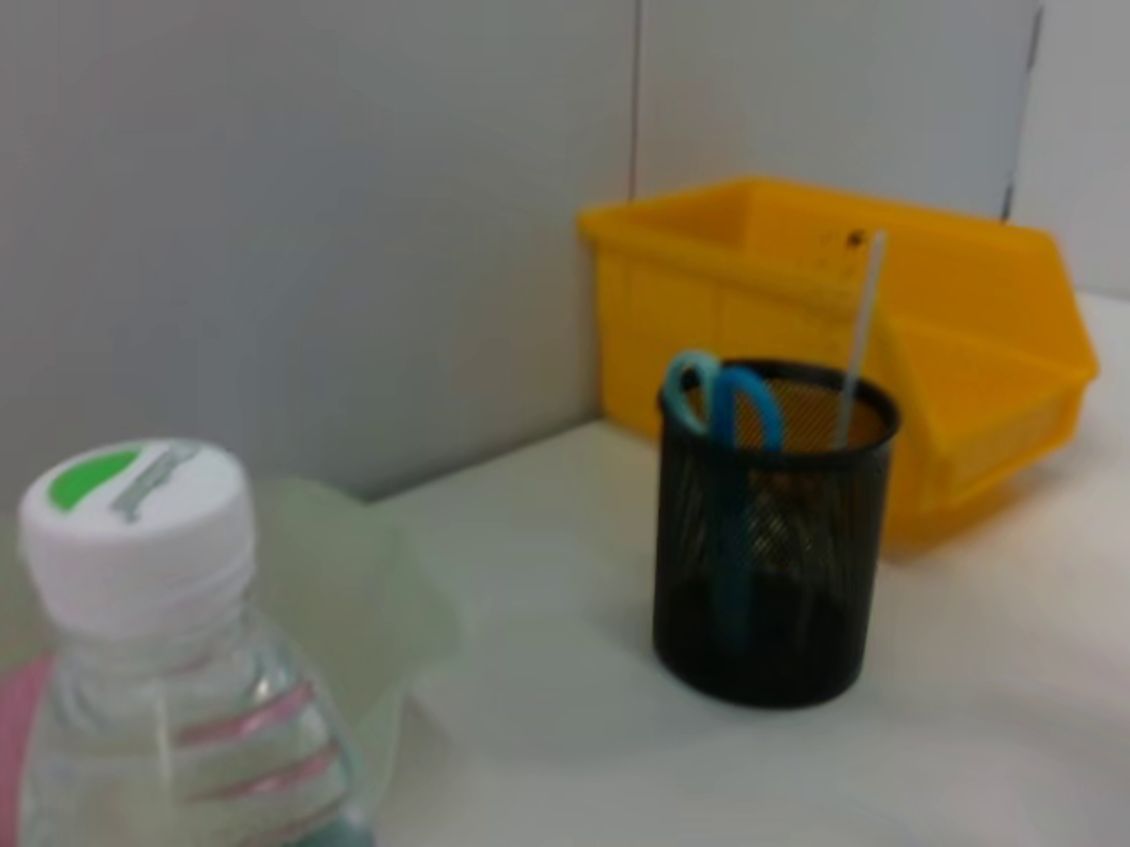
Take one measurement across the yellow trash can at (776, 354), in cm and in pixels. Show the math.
Real size ≈ 24.3 cm
Opposite edges: (595, 322), (1079, 409)
Apparent size = √((1079 - 595)² + (409 - 322)²) = 492 px
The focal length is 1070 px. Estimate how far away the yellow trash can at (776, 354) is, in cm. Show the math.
Distance from the camera = focal length × real size / apparent size = 1070 × 24.3 / 492 = 52.8 cm
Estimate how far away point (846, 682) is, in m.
0.396
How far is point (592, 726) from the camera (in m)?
0.388
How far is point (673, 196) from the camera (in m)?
0.600
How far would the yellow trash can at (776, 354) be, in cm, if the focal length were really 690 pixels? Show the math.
Distance from the camera = focal length × real size / apparent size = 690 × 24.3 / 492 = 34.1 cm
